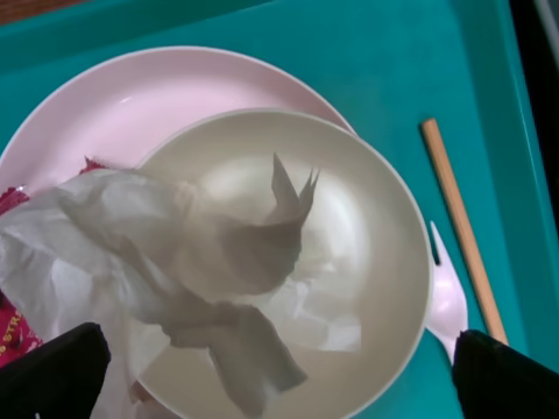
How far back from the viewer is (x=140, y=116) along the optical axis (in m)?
0.17

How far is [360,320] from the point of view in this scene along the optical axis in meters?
0.16

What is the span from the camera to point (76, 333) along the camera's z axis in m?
0.09

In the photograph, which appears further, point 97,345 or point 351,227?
point 351,227

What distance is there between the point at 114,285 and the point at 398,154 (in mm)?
134

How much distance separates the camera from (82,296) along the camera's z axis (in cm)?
13.0

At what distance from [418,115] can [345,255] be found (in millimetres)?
74

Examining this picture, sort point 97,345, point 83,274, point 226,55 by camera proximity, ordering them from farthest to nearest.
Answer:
point 226,55 → point 83,274 → point 97,345

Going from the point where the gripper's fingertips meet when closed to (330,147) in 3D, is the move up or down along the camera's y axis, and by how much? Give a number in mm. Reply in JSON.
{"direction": "up", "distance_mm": 57}

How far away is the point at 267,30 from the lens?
17.7 centimetres

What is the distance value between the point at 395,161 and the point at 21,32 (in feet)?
0.60

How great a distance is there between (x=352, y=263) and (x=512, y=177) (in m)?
0.08

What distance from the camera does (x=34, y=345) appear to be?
0.17 meters

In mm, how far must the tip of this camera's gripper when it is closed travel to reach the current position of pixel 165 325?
61

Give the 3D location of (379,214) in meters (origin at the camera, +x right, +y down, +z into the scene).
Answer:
(0.041, 0.002, 0.156)

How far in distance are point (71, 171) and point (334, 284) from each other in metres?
0.13

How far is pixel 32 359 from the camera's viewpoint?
0.07 metres

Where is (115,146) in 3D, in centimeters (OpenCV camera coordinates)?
(-7.5, -2.9, 17.4)

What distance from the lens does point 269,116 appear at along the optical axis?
0.13 m

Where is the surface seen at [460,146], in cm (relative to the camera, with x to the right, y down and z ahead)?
(8.5, -3.0, 17.7)

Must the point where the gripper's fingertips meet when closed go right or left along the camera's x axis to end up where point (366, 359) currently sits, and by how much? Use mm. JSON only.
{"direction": "right", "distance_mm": 34}

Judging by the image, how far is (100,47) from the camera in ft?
0.59

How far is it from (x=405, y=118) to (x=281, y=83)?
0.06 m

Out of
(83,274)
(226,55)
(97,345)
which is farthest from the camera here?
(226,55)

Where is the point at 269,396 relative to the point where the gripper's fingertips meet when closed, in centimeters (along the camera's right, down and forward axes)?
(-0.3, 3.8, 4.9)

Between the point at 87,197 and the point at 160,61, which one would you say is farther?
the point at 160,61

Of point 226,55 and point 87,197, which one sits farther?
point 226,55
